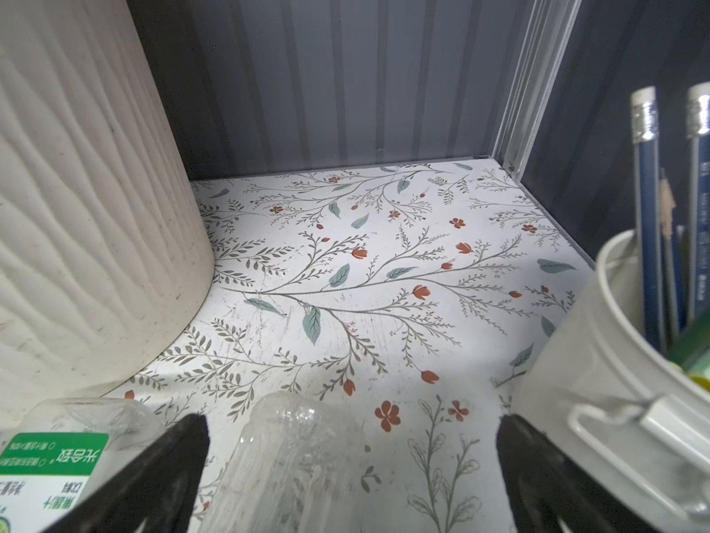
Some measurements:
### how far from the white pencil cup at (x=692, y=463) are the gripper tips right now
about 0.105 m

